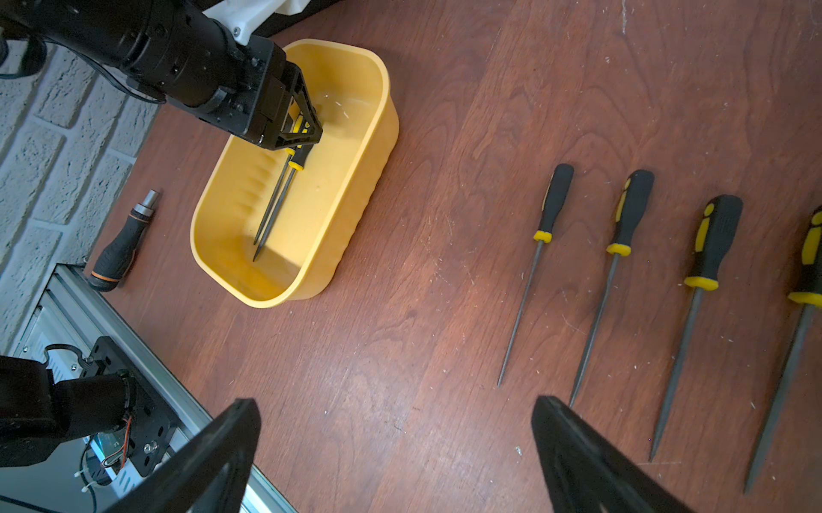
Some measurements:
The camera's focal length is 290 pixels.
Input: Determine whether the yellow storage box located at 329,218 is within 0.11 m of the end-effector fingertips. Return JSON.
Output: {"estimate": false}
